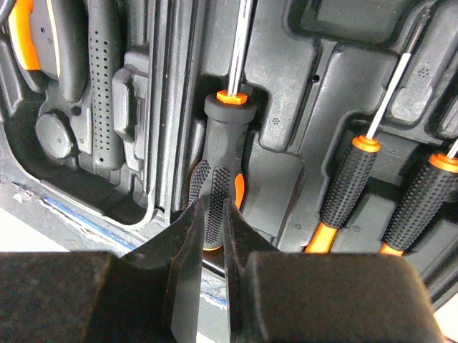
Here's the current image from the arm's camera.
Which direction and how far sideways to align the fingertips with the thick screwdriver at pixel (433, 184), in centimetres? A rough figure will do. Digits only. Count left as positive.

-9

